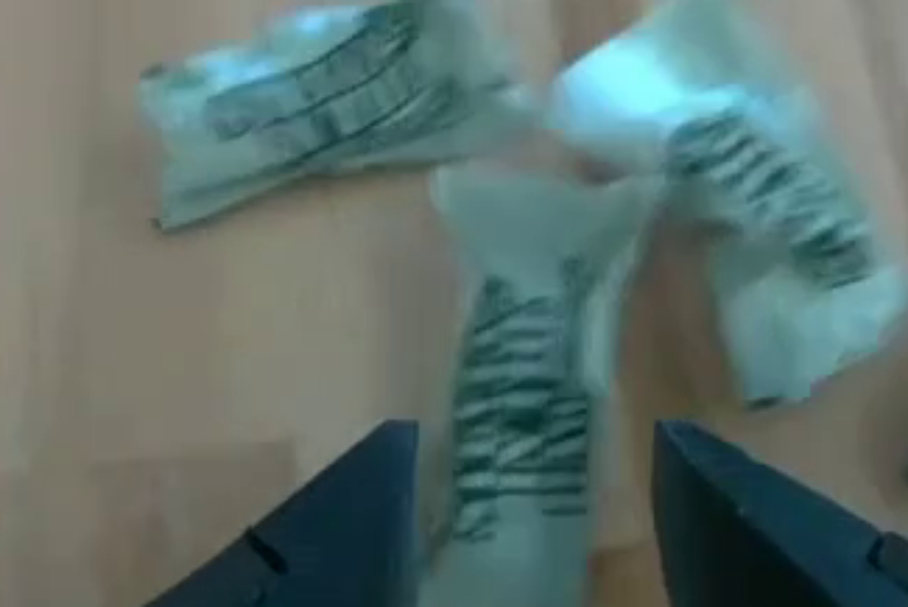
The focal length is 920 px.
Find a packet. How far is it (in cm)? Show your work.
Position in the image: (367, 85)
Endpoints: (162, 140), (508, 51)
Apparent size = √((508 - 162)² + (140 - 51)²) = 357 px
Physical size ≈ 5.0 cm
Distance from the camera = focal length × physical size / apparent size = 920 × 5.0 / 357 = 12.9 cm
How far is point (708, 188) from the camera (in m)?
0.110
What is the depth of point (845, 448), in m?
0.116
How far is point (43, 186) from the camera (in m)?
0.132
